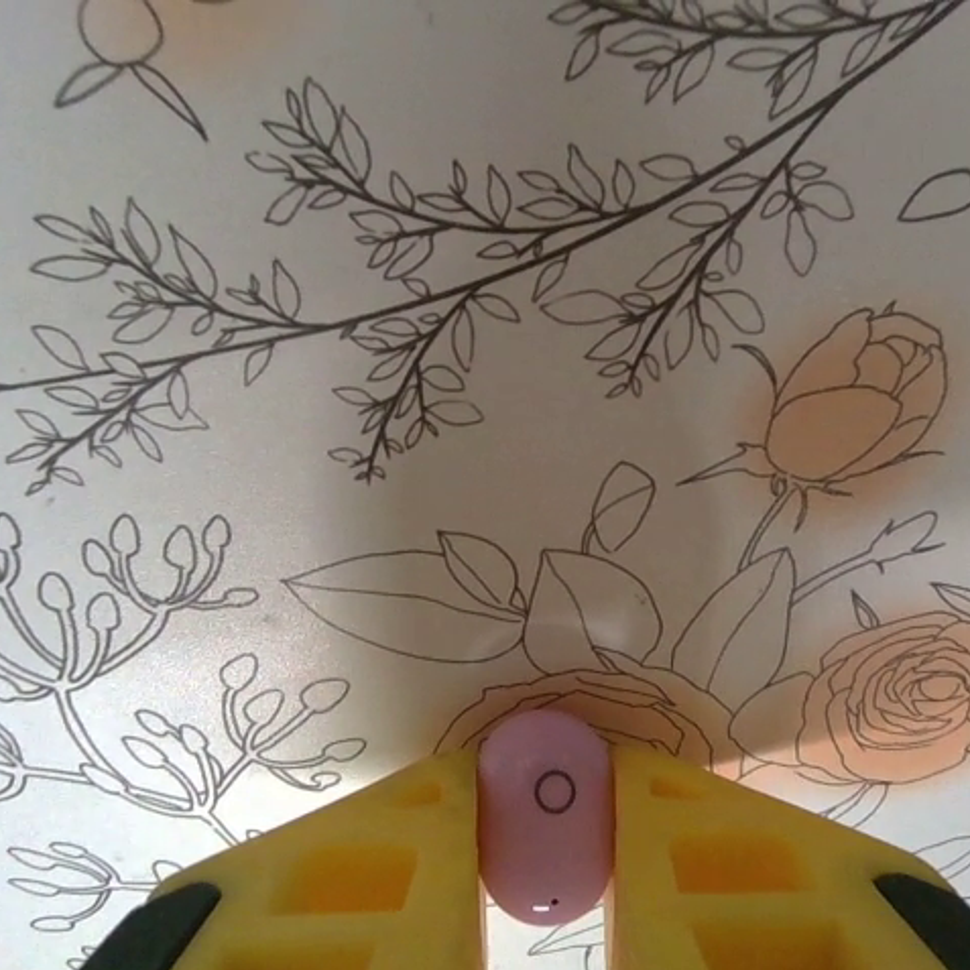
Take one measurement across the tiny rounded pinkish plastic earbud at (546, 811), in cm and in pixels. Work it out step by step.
Real span ≈ 2.3 cm
Edges: (546, 710), (546, 924)
Span in the image = 924 − 710 = 214 px
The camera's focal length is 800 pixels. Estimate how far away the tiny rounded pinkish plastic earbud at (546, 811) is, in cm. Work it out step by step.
Depth = focal length × real span / span in the image = 800 × 2.3 / 214 = 8.6 cm
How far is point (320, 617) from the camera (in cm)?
8.6
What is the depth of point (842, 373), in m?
0.076
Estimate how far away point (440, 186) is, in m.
0.068
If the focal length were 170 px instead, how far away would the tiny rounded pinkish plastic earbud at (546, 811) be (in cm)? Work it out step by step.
Depth = focal length × real span / span in the image = 170 × 2.3 / 214 = 1.8 cm
